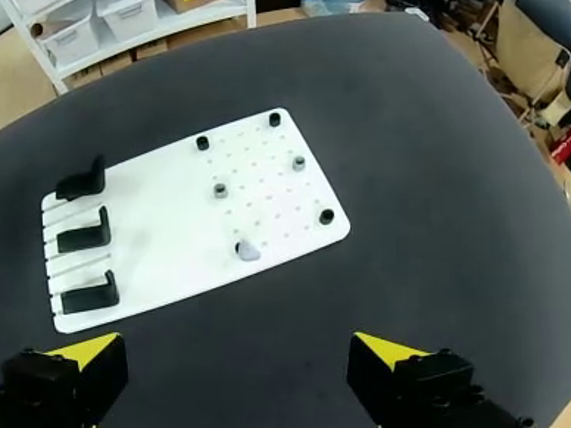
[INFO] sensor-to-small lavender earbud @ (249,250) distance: 23.6 cm
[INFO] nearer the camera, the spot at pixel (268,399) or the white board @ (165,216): the spot at pixel (268,399)
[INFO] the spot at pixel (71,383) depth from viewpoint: 5.7 cm
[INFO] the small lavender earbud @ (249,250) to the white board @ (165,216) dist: 9.6 cm
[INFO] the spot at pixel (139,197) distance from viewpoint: 28.1 cm
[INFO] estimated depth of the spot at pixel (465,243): 28.9 cm
